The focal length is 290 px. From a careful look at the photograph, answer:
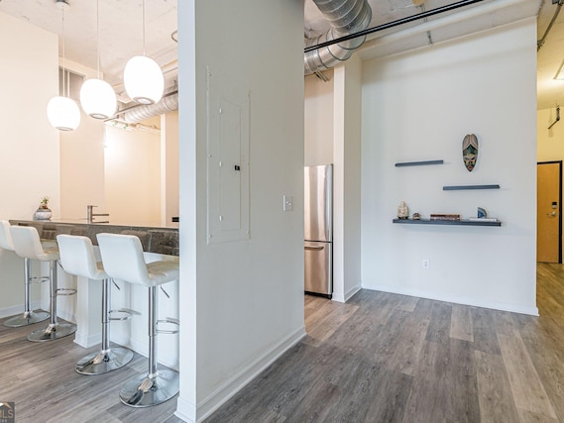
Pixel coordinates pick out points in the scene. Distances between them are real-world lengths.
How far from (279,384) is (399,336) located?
1363 millimetres

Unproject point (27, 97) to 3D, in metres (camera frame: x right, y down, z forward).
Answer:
(-2.97, -1.33, 3.27)

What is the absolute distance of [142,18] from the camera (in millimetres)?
3216

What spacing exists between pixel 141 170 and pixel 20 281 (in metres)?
3.72

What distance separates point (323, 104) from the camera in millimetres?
4205

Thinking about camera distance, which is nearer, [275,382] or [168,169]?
[275,382]

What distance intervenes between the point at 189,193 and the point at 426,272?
346 centimetres

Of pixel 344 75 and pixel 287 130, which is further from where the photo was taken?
pixel 344 75

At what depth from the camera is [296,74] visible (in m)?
2.62

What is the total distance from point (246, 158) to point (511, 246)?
3.31 m

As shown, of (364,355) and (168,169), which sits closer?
(364,355)

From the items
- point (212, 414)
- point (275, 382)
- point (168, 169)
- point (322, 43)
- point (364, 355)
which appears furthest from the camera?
point (168, 169)

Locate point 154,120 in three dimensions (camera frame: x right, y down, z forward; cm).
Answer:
(-297, -211, 665)

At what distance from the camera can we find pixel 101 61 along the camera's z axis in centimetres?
416

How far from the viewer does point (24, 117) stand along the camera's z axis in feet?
10.7

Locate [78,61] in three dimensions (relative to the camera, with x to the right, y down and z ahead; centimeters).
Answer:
(-298, -219, 415)

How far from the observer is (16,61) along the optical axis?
318 centimetres

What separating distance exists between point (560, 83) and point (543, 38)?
2.12 metres

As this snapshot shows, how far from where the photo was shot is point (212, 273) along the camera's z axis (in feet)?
5.71

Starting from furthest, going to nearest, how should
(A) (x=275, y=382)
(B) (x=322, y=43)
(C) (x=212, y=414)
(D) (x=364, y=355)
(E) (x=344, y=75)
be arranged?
(E) (x=344, y=75) > (B) (x=322, y=43) > (D) (x=364, y=355) > (A) (x=275, y=382) > (C) (x=212, y=414)

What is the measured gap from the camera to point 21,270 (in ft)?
10.6

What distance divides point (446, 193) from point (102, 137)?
509 centimetres

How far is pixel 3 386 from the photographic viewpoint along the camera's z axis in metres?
1.86
